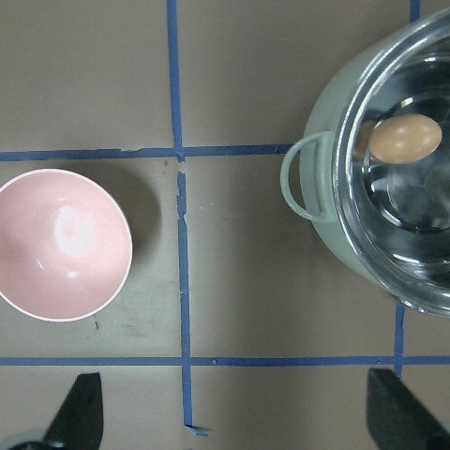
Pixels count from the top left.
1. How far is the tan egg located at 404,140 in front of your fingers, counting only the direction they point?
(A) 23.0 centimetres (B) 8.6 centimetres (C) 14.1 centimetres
A
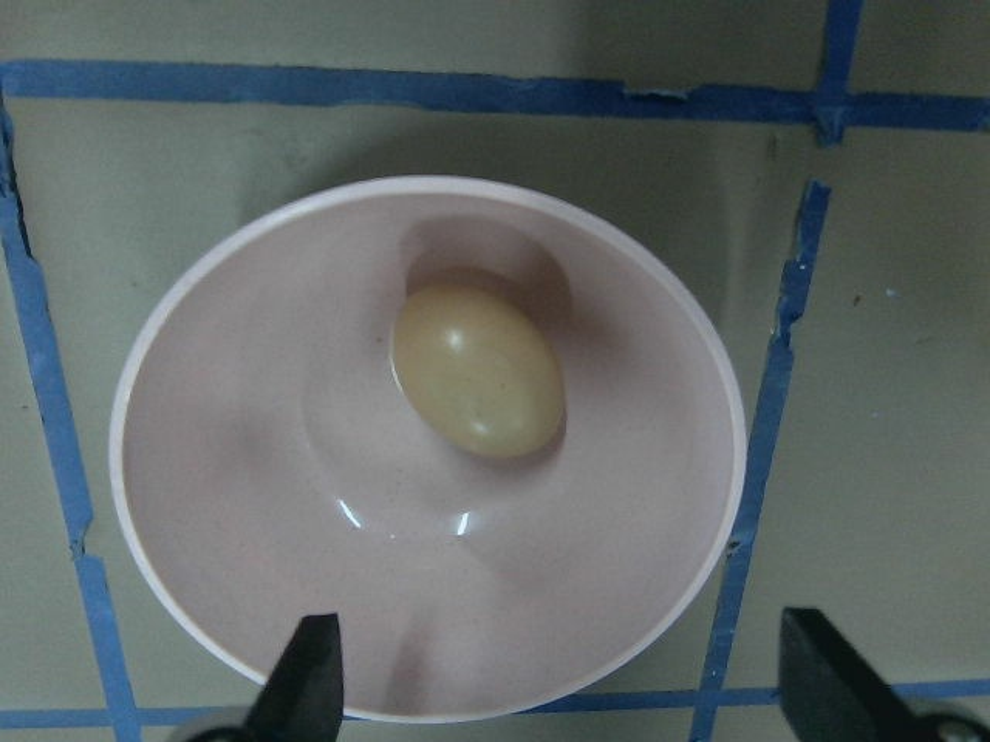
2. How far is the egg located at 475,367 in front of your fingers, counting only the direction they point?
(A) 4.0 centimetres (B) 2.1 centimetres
A
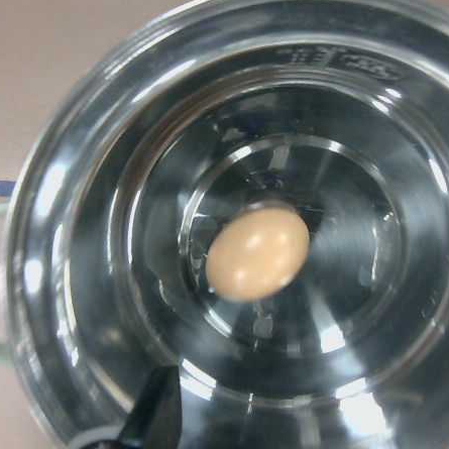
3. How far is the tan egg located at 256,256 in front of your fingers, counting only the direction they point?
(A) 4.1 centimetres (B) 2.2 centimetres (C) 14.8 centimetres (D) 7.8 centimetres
D
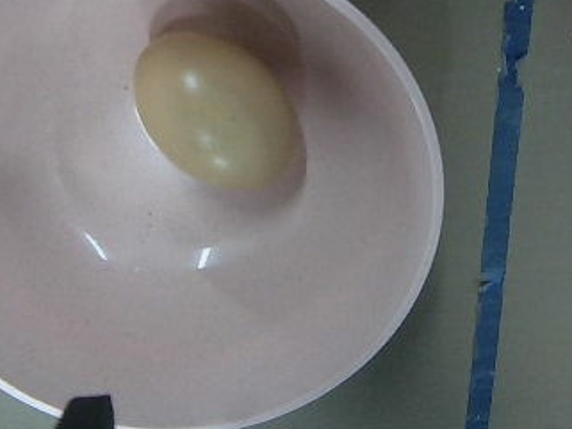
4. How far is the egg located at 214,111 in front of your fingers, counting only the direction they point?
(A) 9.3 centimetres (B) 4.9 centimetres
A
